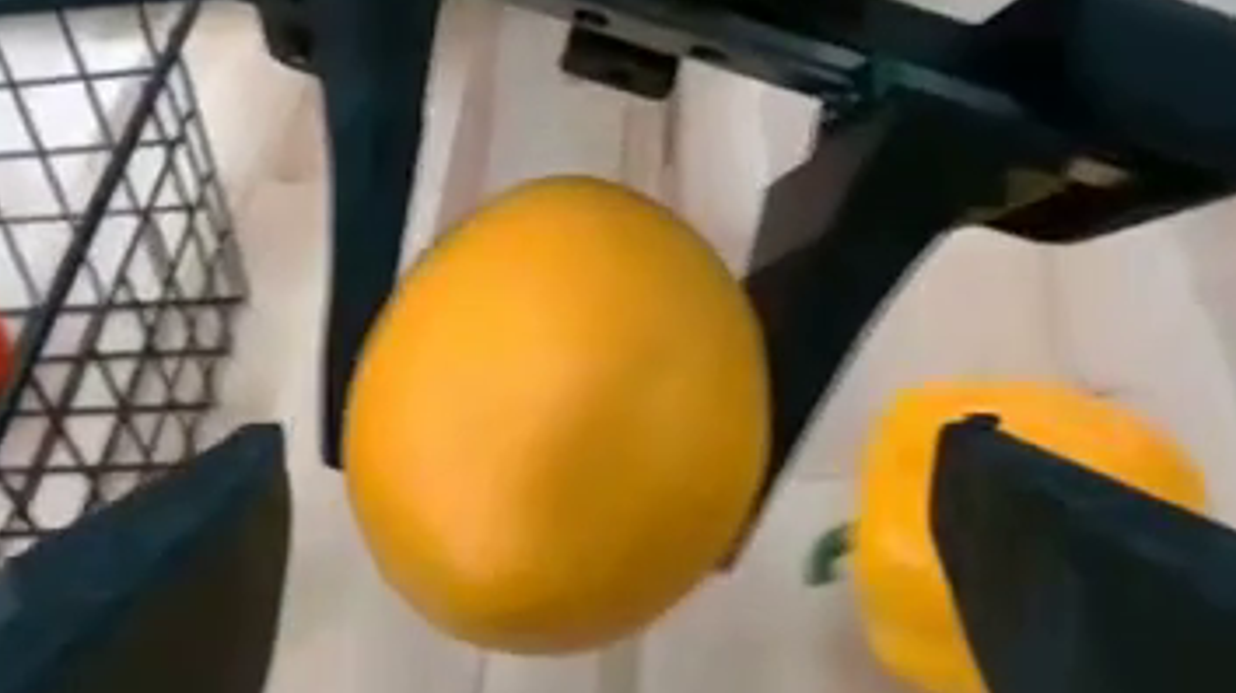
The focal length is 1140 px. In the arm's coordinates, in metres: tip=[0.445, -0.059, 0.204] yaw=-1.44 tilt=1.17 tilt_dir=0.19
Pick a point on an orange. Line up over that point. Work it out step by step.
Orange: pixel (554, 442)
Spot straight below the gripper: (640, 639)
Offset right in the picture ≈ -0.007 m
Offset up in the picture ≈ 0.014 m
Picture right, in the arm's axes = (cos(yaw), sin(yaw)) = (cos(-1.44), sin(-1.44)) = (0.130, -0.991)
Picture up, in the arm's axes = (-sin(yaw), cos(yaw)) = (0.991, 0.130)
Move = offset right × picture right + offset up × picture up = -0.007 × (0.130, -0.991) + 0.014 × (0.991, 0.130) = (0.013, 0.009) m
Goal = tip + move = (0.445, -0.059) + (0.013, 0.009) = (0.458, -0.050) m
Length of the move = √(0.013² + 0.009²) = 0.016 m
Lined up to begin with (within 0.02 m)? 0.016 < 0.02, so yes
